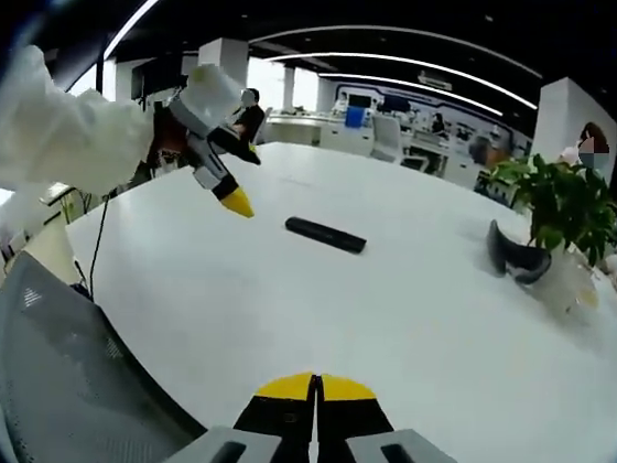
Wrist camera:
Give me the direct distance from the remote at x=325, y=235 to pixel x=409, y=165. Straight line: 191.6 centimeters.
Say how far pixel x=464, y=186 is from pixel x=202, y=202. About 259.0 centimeters.
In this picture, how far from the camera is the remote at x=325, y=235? About 40.7 centimeters.
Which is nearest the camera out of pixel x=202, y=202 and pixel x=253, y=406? Pixel x=253, y=406 is in front.
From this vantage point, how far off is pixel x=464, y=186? I'd estimate 213.5 centimeters.
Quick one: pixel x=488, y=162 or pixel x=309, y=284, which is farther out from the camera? Pixel x=488, y=162, by depth.
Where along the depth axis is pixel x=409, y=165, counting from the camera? About 197.2 centimeters from the camera.
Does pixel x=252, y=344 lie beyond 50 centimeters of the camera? No
